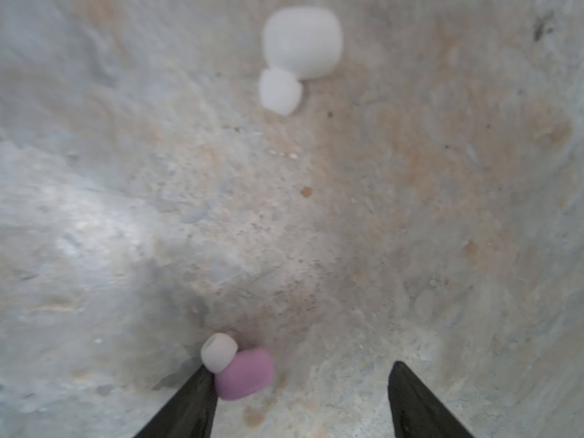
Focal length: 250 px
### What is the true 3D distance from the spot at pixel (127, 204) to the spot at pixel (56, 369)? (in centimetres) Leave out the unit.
5.7

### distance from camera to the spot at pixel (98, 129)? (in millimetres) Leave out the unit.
69

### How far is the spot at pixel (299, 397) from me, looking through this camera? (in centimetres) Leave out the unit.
11.0

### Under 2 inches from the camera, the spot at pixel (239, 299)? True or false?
false

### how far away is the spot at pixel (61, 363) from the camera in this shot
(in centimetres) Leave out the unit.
8.0

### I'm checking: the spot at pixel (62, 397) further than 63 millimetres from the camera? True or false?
true

